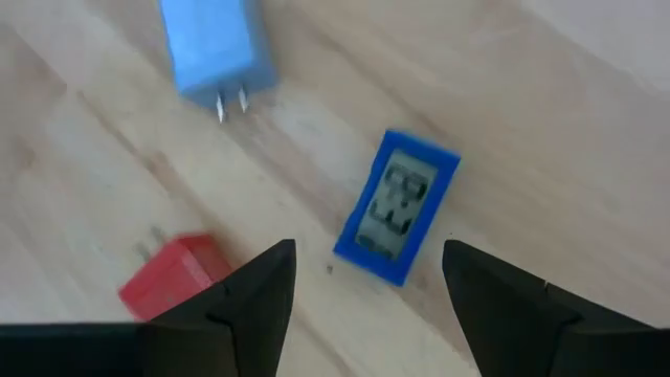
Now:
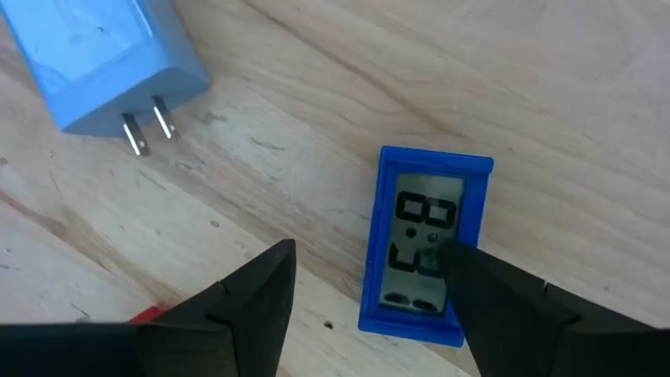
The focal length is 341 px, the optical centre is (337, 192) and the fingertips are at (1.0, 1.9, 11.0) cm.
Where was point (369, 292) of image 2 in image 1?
[347, 232]
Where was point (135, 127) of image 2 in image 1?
[224, 101]
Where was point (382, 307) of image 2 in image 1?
[353, 244]
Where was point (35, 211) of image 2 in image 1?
[139, 151]
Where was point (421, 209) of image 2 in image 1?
[401, 182]
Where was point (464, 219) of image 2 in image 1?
[430, 196]
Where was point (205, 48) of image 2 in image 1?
[280, 58]
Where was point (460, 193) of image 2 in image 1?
[432, 177]
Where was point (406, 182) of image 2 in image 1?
[396, 160]
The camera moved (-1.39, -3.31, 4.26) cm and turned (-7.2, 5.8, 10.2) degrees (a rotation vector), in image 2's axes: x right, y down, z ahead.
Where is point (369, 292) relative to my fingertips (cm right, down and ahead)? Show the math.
Same point in image 1: (347, 232)
Lens distortion: small
Without the rotation = (347, 232) rotated by (7.2, -5.8, -10.2) degrees = (316, 190)
Disparity in y = 190 - 292 = -102 px
Pixels from centre = 190 - 192 = -2 px
Depth = (focal length * move down - pixels from centre * move ahead) / disparity = (341 * (-3.31) - (-2) * 4.26) / (-102) = (-1128.71 - (-8.52)) / (-102) = -1120.19 / (-102) = 11.0 cm
Right of the camera = (x - centre x) * depth / focal length = (369 - 337) * 11.0 / 341 = 1.0 cm
Down from the camera = (y - centre y) * depth / focal length = (292 - 192) * 11.0 / 341 = 3.2 cm
From the fingertips = (right, down, depth) - fingertips = (1.0, 3.2, 11.0) - (1.0, 1.9, 11.0) = (0.0, 1.3, 0.0) cm
Between the fingers? maybe
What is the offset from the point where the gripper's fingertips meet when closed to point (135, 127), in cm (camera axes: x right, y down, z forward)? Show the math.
Same point in image 1: (224, 101)
Lens distortion: small
Without the rotation = (224, 101) rotated by (7.2, -5.8, -10.2) degrees = (159, 75)
Disparity in y = 75 - 127 = -52 px
Pixels from centre = 75 - 192 = -117 px
Depth = (focal length * move down - pixels from centre * move ahead) / disparity = (341 * (-3.31) - (-117) * 4.26) / (-52) = (-1128.71 - (-498.42)) / (-52) = -630.29 / (-52) = 12.1 cm
Right of the camera = (x - centre x) * depth / focal length = (135 - 337) * 12.1 / 341 = -7.2 cm
Down from the camera = (y - centre y) * depth / focal length = (127 - 192) * 12.1 / 341 = -2.3 cm
From the fingertips = (right, down, depth) - fingertips = (-7.2, -2.3, 12.1) - (1.0, 1.9, 11.0) = (-8.2, -4.2, 1.1) cm
Between the fingers? no
